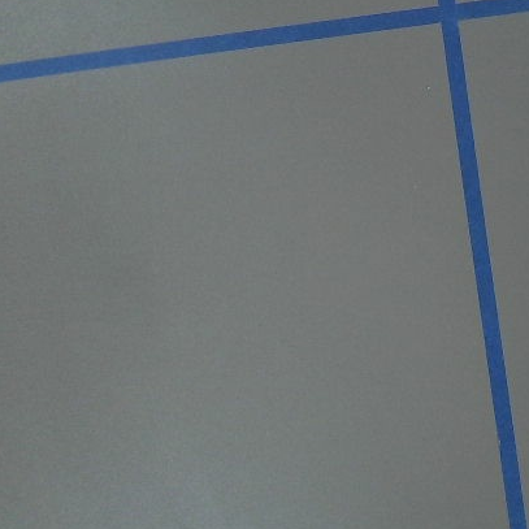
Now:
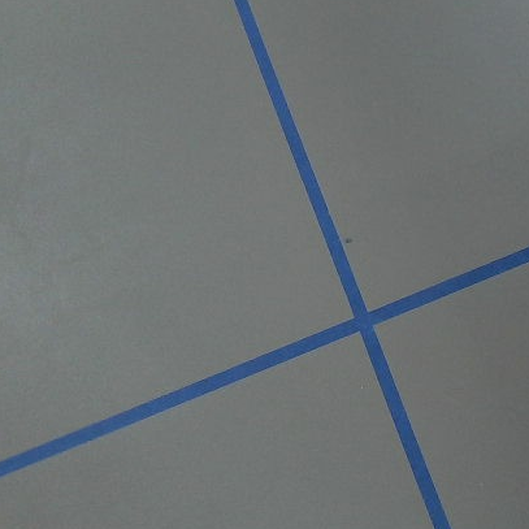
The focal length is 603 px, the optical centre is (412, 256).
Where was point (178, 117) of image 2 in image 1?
out of view
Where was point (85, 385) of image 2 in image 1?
[108, 2]
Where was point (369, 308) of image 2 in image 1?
[458, 0]
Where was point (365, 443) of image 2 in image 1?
[418, 149]
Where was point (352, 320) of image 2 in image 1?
[436, 8]
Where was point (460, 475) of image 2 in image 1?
[513, 207]
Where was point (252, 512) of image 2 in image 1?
[277, 190]
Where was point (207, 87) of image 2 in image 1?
out of view
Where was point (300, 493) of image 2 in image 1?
[335, 183]
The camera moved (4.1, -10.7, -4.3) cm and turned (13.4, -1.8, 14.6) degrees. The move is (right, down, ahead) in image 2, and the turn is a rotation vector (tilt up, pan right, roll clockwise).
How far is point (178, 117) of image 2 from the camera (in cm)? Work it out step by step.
In image 1: out of view, so can't triangulate
Depth by eye ≈ 46.6 cm
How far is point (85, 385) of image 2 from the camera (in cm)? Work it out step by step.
In image 1: (108, 2)
Lens distortion: small
With the camera's turn undone = (108, 2) rotated by (-13.4, 1.8, -14.6) degrees = (113, 232)
Parallax in y = 232 - 385 = -153 px
Pixels from centre = 232 - 256 = -24 px
Depth = (focal length * move down - pixels from centre * move ahead) / parallax = (603 * (-10.7) - (-24) * (-4.3)) / (-153) = (-6452.1 - 103.2) / (-153) = -6555.3 / (-153) = 42.8 cm
